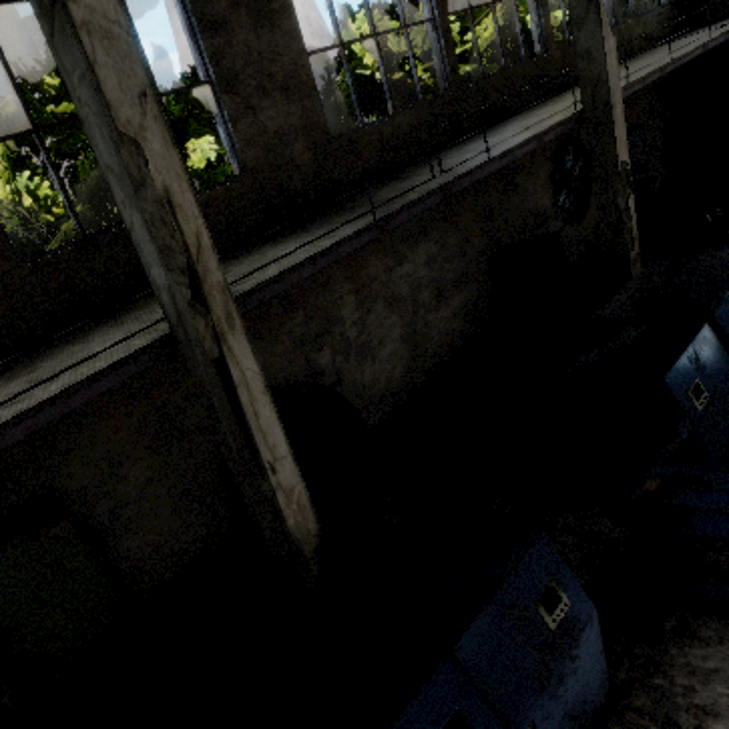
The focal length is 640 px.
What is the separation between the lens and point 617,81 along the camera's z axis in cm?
1179

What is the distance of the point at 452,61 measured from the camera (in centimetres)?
1355

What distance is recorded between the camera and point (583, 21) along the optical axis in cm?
1140

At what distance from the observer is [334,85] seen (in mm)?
24342

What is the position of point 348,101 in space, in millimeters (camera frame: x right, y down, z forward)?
(-783, -9542, 25166)

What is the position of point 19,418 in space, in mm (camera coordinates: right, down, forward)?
(-2757, 432, 4802)

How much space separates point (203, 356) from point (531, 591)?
11.1 feet

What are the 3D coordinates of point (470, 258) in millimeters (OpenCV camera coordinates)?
(2124, -2132, 14187)

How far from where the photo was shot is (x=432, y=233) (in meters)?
13.2

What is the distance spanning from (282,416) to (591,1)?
8.09m

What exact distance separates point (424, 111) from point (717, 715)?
35.5 feet

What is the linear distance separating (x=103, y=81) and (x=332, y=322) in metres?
6.48

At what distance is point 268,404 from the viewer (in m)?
6.12

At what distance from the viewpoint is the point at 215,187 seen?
30.7 feet

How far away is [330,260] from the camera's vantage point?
7619 millimetres

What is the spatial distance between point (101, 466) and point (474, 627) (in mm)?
5334

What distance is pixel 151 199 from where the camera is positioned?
5.25m

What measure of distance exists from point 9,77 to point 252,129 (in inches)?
136
